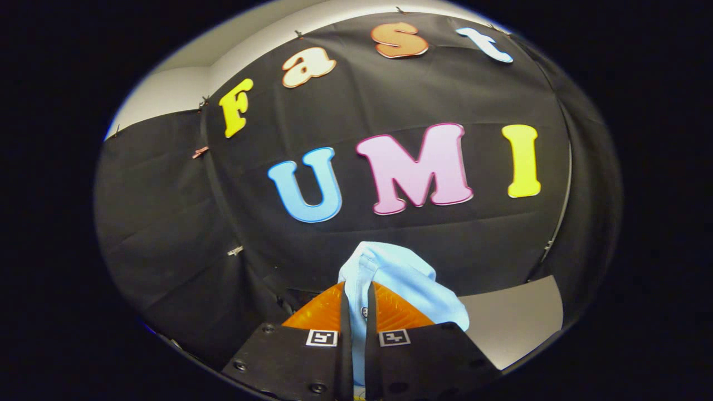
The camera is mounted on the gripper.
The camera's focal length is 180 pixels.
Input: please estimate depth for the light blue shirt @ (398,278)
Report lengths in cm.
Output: 14.8cm
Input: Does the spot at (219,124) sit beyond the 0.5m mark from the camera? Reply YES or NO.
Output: YES
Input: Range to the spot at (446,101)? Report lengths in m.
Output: 0.438m
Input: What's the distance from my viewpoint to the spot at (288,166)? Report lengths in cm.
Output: 68.7cm
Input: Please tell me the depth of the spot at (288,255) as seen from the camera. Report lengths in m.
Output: 0.889m
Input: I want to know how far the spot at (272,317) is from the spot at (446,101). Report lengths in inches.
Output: 73.2in
